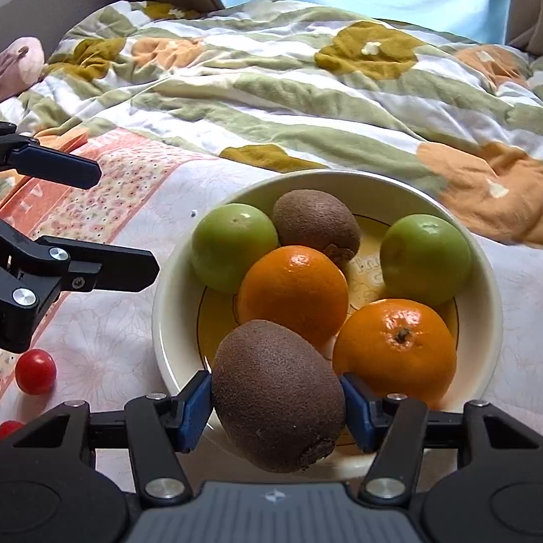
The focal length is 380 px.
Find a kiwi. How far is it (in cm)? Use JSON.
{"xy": [277, 395], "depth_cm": 11.7}
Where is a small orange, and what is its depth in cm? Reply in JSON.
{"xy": [294, 286], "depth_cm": 18.4}
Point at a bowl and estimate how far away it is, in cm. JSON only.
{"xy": [193, 315], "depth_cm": 23.4}
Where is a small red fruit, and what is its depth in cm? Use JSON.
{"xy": [34, 372], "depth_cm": 21.8}
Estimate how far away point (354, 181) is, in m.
0.255
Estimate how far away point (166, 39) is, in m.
0.929
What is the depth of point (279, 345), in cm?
12.9
